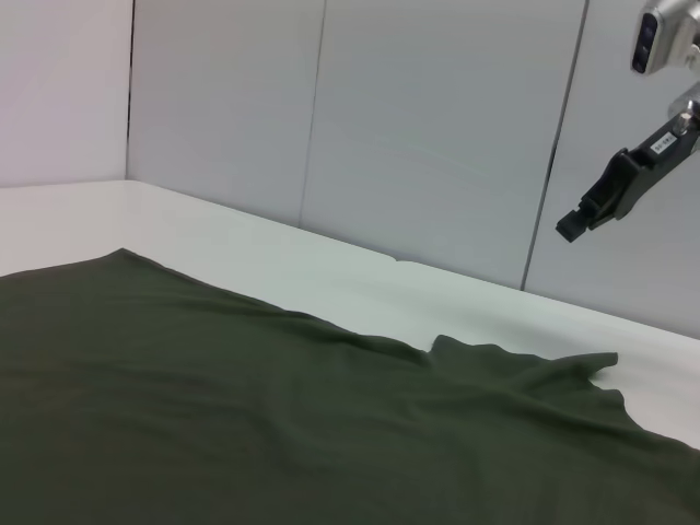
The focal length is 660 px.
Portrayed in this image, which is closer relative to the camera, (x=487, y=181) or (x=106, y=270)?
(x=106, y=270)

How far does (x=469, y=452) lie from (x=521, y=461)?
37 mm

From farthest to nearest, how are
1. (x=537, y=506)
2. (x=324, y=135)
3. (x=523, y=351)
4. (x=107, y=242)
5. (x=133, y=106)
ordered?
(x=133, y=106), (x=324, y=135), (x=107, y=242), (x=523, y=351), (x=537, y=506)

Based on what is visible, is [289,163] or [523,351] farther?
[289,163]

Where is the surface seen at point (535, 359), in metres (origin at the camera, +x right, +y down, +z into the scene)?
(0.194, 0.092, 0.675)

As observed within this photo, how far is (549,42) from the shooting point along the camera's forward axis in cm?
85.5

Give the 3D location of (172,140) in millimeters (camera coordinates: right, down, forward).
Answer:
(-310, -232, 1219)

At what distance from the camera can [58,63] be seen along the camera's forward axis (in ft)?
3.619

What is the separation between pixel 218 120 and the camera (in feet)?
3.797

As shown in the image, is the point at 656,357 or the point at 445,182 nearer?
the point at 656,357

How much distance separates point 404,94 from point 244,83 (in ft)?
0.977

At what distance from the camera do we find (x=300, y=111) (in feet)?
3.497

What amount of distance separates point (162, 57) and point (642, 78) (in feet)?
2.617

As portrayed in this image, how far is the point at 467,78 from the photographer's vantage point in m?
0.916

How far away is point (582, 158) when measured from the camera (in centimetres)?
86.1

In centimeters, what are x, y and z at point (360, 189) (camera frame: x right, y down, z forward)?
(2.7, -12.2, 103.3)

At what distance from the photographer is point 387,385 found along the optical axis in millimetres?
575

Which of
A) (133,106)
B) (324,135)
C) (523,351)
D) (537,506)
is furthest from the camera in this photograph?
(133,106)

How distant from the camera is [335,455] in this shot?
1.517ft

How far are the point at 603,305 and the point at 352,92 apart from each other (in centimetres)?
47.3

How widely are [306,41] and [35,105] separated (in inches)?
17.77

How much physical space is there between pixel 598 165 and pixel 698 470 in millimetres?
458

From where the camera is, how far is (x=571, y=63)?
846 mm
